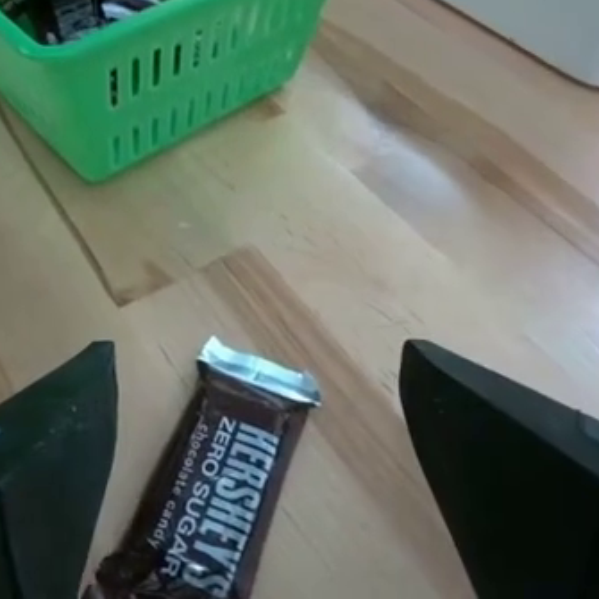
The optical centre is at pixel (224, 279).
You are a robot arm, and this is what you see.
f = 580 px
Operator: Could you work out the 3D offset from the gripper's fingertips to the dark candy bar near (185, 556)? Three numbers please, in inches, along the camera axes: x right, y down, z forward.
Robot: (-0.7, 1.5, 0.2)
